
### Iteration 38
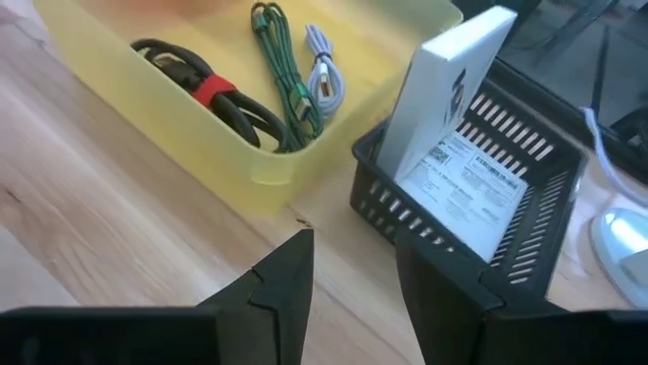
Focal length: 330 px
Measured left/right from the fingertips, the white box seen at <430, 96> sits 3.9 cm right.

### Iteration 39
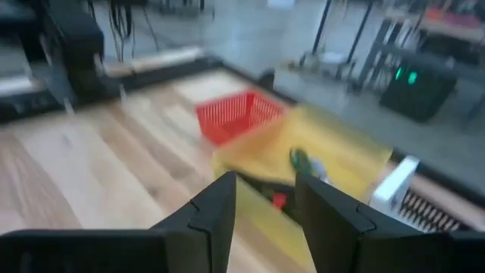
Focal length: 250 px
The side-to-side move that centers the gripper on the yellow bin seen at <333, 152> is 16.6 cm right.

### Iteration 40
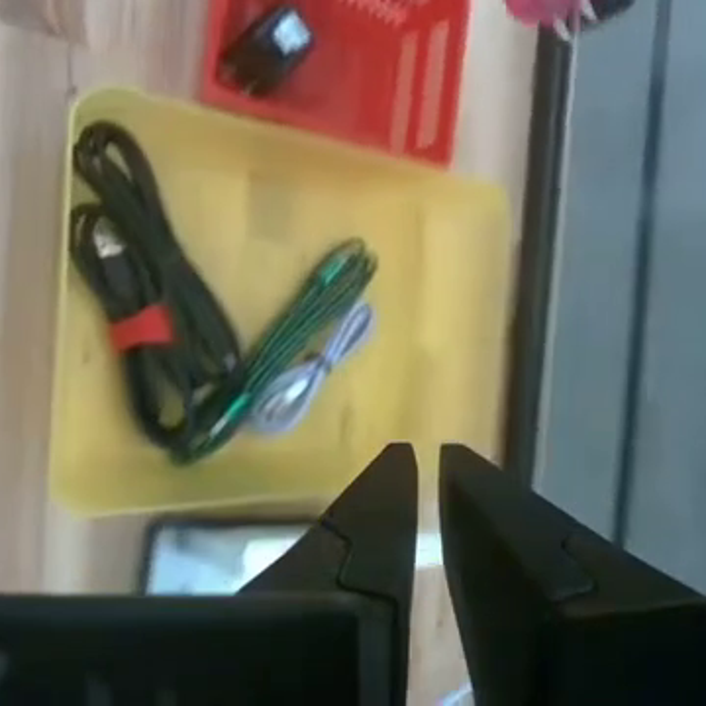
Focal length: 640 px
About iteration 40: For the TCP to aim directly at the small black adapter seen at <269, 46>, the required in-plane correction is 6.6 cm left and 9.4 cm up.
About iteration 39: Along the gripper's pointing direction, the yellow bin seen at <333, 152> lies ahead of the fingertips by 34.8 cm.
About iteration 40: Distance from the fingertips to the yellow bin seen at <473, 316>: 32.0 cm.
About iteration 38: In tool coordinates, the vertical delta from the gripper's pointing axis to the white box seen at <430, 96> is 4.0 cm up.
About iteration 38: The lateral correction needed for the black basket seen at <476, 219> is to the right.
